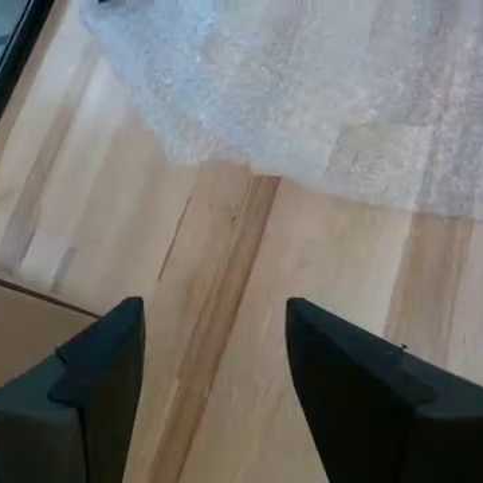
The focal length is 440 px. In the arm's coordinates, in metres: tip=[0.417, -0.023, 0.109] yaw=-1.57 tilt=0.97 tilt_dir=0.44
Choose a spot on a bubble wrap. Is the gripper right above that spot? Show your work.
Bubble wrap: pixel (419, 105)
Where the gripper would land: (330, 385)
Gap right in the image ≈ 0.064 m
Gap up in the image ≈ 0.121 m
Image right, in the arm's axes = (cos(yaw), sin(yaw)) = (cos(-1.57), sin(-1.57)) = (0.001, -1.000)
Image up, in the arm's axes = (-sin(yaw), cos(yaw)) = (1.000, 0.001)
Move = gap right × image right + gap up × image up = 0.064 × (0.001, -1.000) + 0.121 × (1.000, 0.001) = (0.121, -0.064) m
Target = tip + move = (0.417, -0.023) + (0.121, -0.064) = (0.538, -0.087) m
Distance to move = √(0.121² + (-0.064)²) = 0.137 m
Lined up (within 0.02 m)? 0.137 ≥ 0.02, so no
